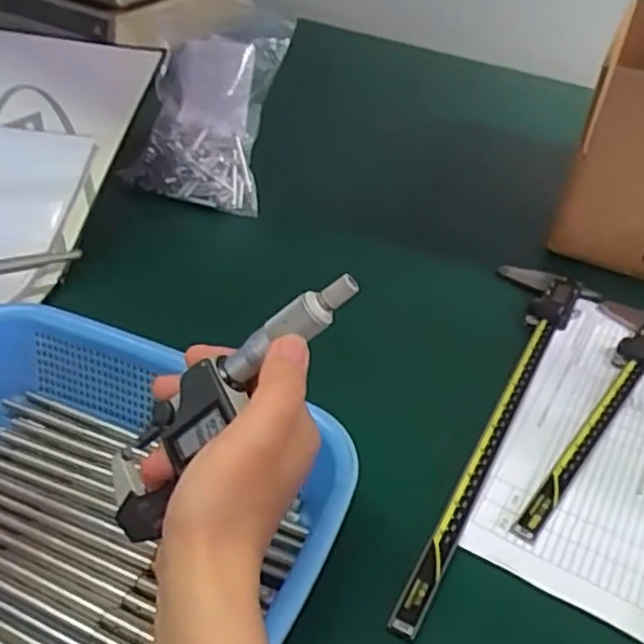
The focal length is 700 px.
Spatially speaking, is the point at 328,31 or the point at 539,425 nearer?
the point at 539,425

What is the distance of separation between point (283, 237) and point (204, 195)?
88mm

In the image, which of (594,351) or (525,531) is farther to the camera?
(594,351)

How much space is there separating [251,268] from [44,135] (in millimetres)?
221

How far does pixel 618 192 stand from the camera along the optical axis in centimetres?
63.9

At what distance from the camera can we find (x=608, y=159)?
62.8cm

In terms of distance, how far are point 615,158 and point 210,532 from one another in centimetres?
52.3

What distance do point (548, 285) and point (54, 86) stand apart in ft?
1.61

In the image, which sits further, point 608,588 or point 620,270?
point 620,270

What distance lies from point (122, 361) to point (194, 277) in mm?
246

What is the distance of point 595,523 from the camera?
17.79 inches

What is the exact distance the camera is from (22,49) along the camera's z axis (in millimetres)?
664

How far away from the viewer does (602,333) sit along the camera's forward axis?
59.8cm

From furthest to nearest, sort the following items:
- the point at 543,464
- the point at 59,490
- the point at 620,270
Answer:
the point at 620,270, the point at 543,464, the point at 59,490

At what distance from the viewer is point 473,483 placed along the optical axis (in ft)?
1.53

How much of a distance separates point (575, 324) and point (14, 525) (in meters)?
0.46

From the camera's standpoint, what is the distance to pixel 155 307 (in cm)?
68.5

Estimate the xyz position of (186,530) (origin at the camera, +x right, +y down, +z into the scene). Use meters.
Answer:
(-0.052, 0.079, 0.271)

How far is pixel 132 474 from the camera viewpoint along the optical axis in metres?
0.35

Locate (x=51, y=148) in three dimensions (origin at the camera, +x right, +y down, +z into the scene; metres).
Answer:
(-0.240, -0.154, 0.618)

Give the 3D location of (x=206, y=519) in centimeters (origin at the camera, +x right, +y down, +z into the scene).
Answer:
(-4.4, 7.4, 26.9)

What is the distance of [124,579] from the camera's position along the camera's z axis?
374mm

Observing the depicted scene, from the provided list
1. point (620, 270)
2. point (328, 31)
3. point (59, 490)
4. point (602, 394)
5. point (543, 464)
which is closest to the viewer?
point (59, 490)
